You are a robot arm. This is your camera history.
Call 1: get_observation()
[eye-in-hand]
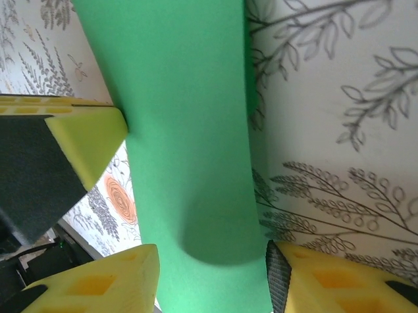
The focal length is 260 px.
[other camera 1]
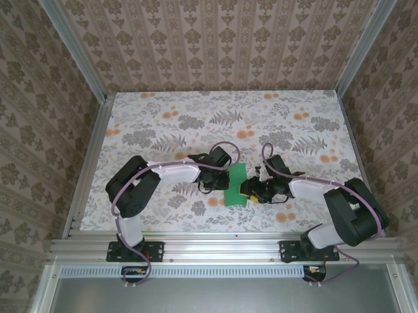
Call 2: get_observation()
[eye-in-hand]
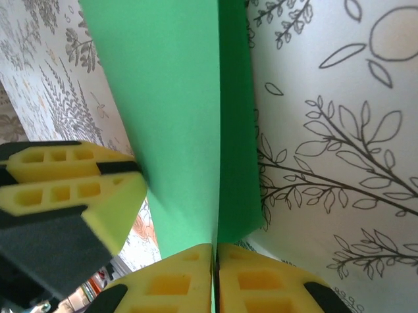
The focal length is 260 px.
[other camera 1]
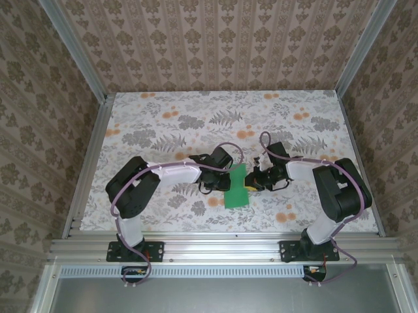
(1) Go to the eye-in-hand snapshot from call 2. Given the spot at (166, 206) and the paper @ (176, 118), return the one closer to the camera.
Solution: That would be the paper @ (176, 118).
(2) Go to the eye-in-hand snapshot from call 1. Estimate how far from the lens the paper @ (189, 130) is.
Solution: I'd say 9.4 centimetres.
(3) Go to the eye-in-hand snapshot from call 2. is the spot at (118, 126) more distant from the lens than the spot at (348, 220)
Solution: yes
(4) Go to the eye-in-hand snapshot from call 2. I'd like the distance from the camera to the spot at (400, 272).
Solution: Its depth is about 6.1 centimetres.
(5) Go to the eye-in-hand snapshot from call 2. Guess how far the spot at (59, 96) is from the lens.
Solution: It's about 22.5 centimetres away.
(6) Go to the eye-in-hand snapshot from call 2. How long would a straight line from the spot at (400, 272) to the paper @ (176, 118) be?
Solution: That's roughly 7.6 centimetres.
